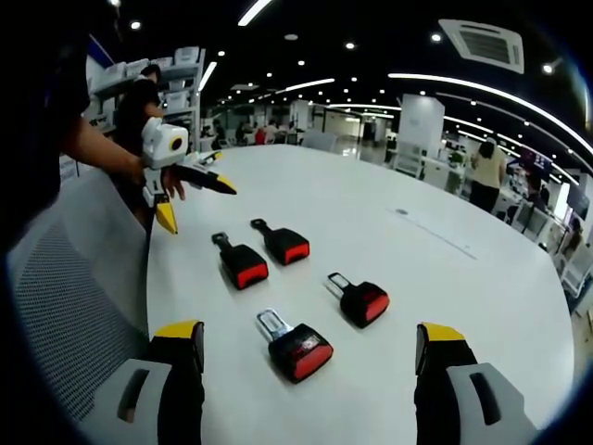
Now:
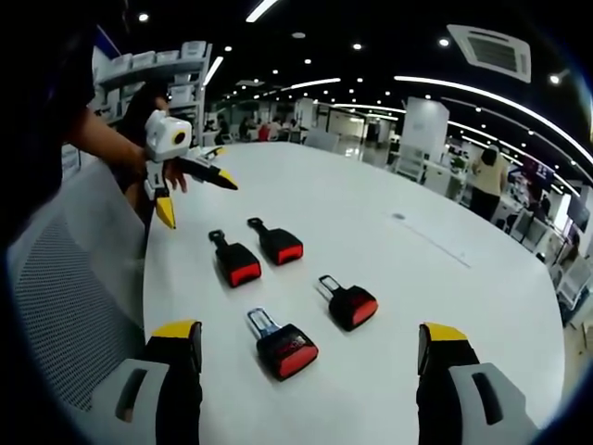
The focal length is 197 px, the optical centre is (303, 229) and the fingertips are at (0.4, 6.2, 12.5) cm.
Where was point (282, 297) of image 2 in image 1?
[291, 296]
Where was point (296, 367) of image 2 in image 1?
[312, 368]
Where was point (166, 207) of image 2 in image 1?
[166, 212]
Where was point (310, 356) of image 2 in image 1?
[325, 356]
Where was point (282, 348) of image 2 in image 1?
[296, 349]
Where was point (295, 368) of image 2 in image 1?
[310, 369]
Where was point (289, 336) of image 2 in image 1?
[302, 337]
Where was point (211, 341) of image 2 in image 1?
[220, 345]
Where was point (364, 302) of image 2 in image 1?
[376, 298]
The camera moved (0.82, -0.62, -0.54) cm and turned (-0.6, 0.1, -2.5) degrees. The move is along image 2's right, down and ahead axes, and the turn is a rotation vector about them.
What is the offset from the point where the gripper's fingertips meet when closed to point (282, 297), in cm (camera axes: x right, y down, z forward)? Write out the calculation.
In image 1: (291, 296)
Lens distortion: small
With the camera's turn undone = (291, 296) rotated by (0.6, -0.1, 2.5) degrees = (288, 293)
Disparity in x = 288 - 282 = 6 px, too small to triangulate
Depth by eye: about 25.3 cm
Right of the camera: about -2.8 cm
Down from the camera: about 9.1 cm
Offset = (right, down, depth) - fingertips = (-2.8, 9.1, 25.3) - (0.4, 6.2, 12.5) = (-3.2, 2.9, 12.8) cm
Between the fingers? no
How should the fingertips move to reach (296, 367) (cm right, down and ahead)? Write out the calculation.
In image 1: (312, 368)
Lens distortion: large, but it has little effect on this depth
With the camera's turn undone = (312, 368) rotated by (0.6, -0.1, 2.5) degrees = (306, 365)
Disparity in x = 306 - 296 = 10 px
Pixels from centre = 306 - 303 = 3 px
Depth = (focal length * move right - pixels from centre * move ahead) / disparity = (197 * 0.82 - 3 * (-0.54)) / 10 = (161.54 - (-1.62)) / 10 = 163.16 / 10 = 16.3 cm
Right of the camera: about -0.6 cm
Down from the camera: about 13.9 cm
Offset = (right, down, depth) - fingertips = (-0.6, 13.9, 16.3) - (0.4, 6.2, 12.5) = (-1.0, 7.7, 3.8) cm
Between the fingers? no
